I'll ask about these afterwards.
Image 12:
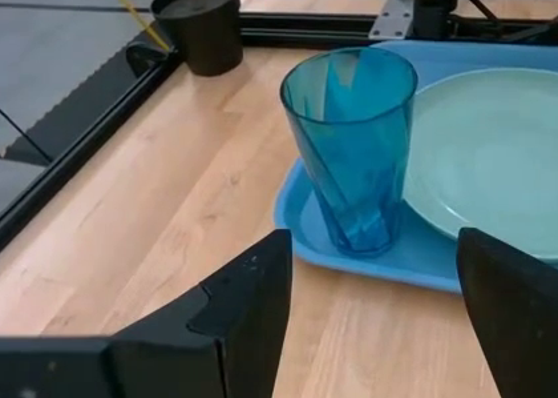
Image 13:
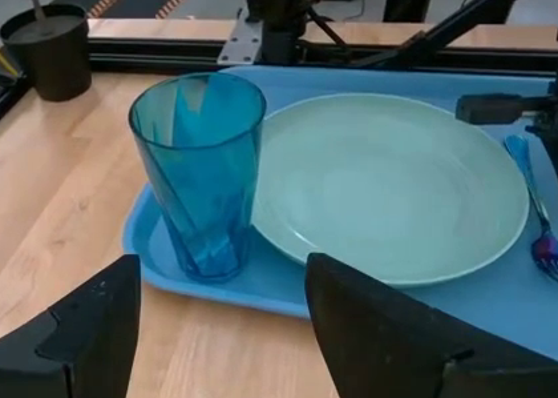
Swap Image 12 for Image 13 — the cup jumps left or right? left
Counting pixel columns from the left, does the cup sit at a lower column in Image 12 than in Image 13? no
